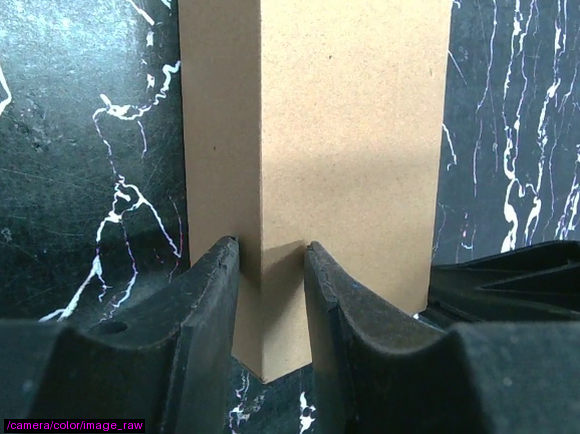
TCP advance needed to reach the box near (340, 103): 3.5cm
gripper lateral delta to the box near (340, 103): 2.4cm to the right
